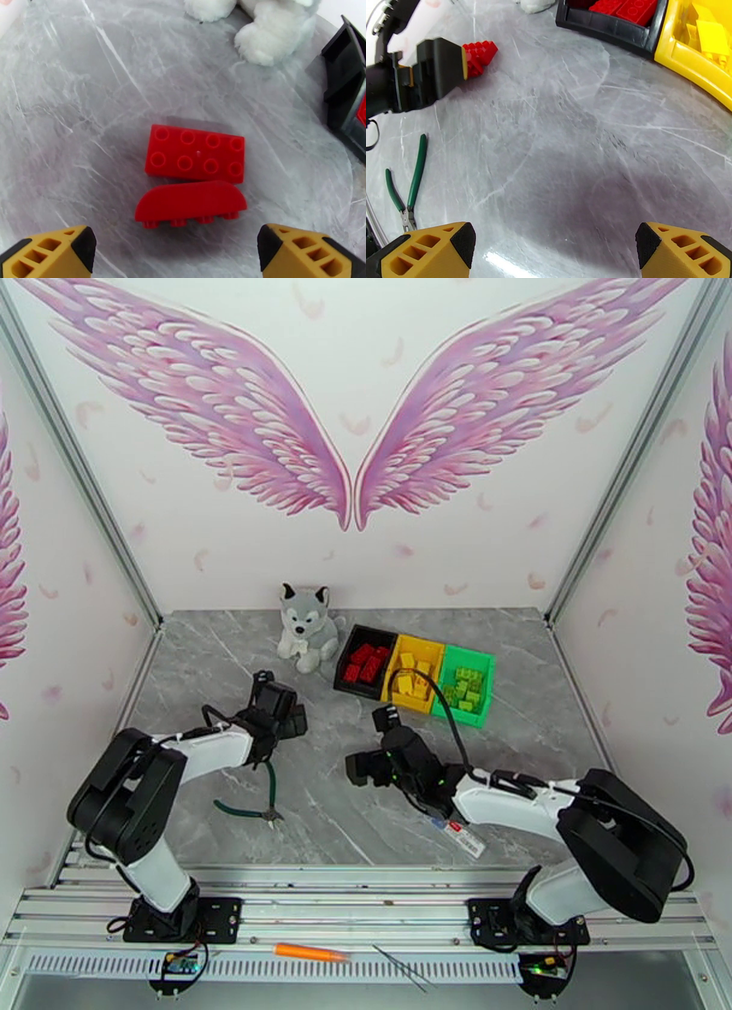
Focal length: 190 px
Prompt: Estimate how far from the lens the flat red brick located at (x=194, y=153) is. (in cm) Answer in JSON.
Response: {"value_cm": 12}

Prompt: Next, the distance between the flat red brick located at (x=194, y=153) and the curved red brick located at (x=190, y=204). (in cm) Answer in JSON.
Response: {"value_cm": 3}

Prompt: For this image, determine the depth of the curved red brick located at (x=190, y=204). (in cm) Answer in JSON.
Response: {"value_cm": 10}

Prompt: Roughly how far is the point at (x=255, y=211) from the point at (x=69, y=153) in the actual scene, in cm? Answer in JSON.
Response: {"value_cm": 15}

